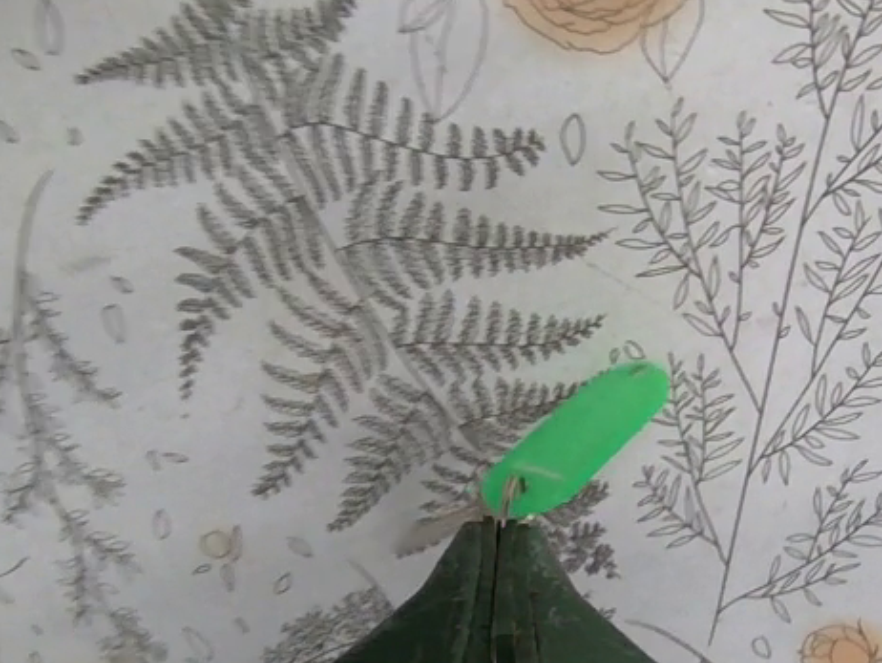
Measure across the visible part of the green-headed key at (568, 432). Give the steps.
Real size ≈ 1.8 cm
Edge pixels: (550, 413), (601, 467)
Apparent size = √((601 - 550)² + (467 - 413)²) = 74 px
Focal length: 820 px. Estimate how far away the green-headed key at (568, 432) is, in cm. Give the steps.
Distance from the camera = focal length · real size / apparent size = 820 · 1.8 / 74 = 19.9 cm
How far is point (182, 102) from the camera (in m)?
0.165
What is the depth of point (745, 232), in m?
0.170
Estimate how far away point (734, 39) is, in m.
0.156
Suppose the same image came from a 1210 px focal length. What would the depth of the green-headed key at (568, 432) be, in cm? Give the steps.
Distance from the camera = focal length · real size / apparent size = 1210 · 1.8 / 74 = 29.4 cm
